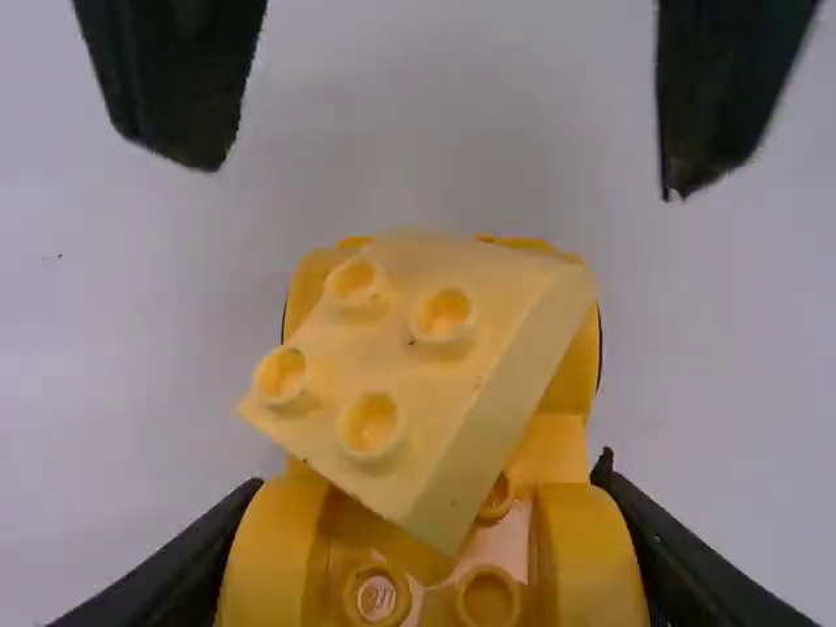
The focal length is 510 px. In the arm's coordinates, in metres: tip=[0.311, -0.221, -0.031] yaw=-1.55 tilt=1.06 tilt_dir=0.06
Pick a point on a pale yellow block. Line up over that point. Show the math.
Pale yellow block: at (444, 379)
Going straight down, the gripper lands at: (431, 503)
Error right in the image ≈ 0.004 m
Error up in the image ≈ 0.005 m
Image right, in the arm's axes = (cos(yaw), sin(yaw)) = (cos(-1.55), sin(-1.55)) = (0.021, -1.000)
Image up, in the arm's axes = (-sin(yaw), cos(yaw)) = (1.000, 0.021)
Move = error right × image right + error up × image up = 0.004 × (0.021, -1.000) + 0.005 × (1.000, 0.021) = (0.005, -0.004) m
Target = tip + move = (0.311, -0.221) + (0.005, -0.004) = (0.316, -0.225) m
Length of the move = √(0.005² + (-0.004)²) = 0.006 m
Lined up before moving (within 0.02 m)? 0.006 < 0.02, so yes
